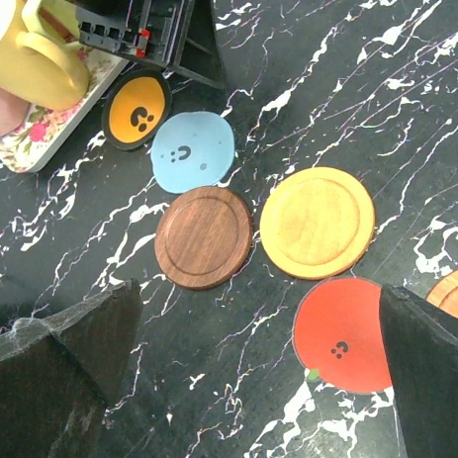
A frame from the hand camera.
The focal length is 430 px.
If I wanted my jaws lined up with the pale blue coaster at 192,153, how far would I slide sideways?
left: 6.8 centimeters
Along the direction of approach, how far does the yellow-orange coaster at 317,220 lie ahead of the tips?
14.2 centimeters
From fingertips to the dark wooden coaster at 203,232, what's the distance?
21.9 centimeters
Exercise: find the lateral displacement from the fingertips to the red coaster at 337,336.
right: 5.1 centimeters
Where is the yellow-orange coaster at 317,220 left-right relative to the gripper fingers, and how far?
right: 3.9 centimeters
